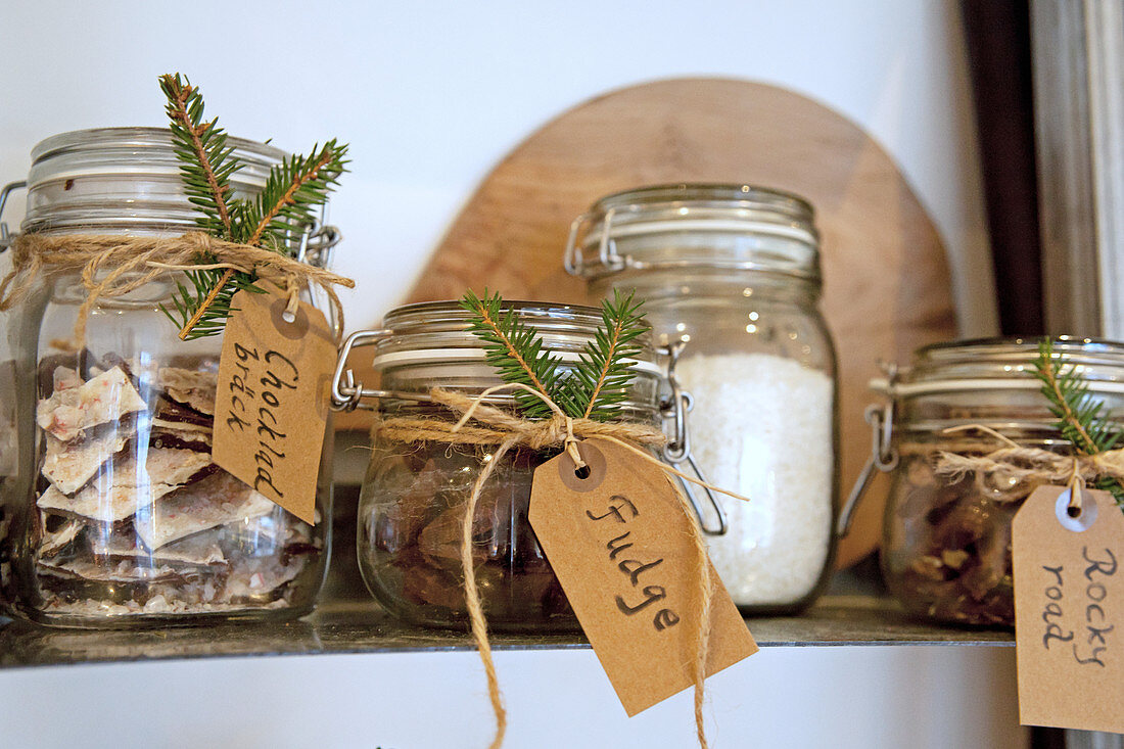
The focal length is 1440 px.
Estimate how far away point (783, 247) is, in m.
0.590
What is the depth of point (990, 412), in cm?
55.5
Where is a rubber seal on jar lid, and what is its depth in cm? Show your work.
Pixel: (481, 356)
Opposite edges: (375, 356), (659, 367)
Apparent size = √((659 − 375)² + (367 − 356)²) = 284 px
Actual size ≈ 9.7 cm
Distance = focal length × actual size ÷ apparent size = 1440 × 9.7 ÷ 284 = 49.2 cm
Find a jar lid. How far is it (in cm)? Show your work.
Pixel: (462, 354)
Opposite edges: (374, 344), (655, 354)
Apparent size = √((655 − 374)² + (354 − 344)²) = 281 px
Actual size ≈ 9.7 cm
Distance = focal length × actual size ÷ apparent size = 1440 × 9.7 ÷ 281 = 49.7 cm
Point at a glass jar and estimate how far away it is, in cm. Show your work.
Pixel: (738, 364)
Opposite edges: (681, 185), (811, 600)
Apparent size = √((811 − 681)² + (600 − 185)²) = 435 px
Actual size ≈ 17.4 cm
Distance = focal length × actual size ÷ apparent size = 1440 × 17.4 ÷ 435 = 57.6 cm
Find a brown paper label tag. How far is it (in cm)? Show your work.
Pixel: (630, 572)
Opposite edges: (565, 454), (689, 685)
Apparent size = √((689 − 565)² + (685 − 454)²) = 262 px
Actual size ≈ 8.3 cm
Distance = focal length × actual size ÷ apparent size = 1440 × 8.3 ÷ 262 = 45.6 cm
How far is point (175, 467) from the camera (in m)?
0.472
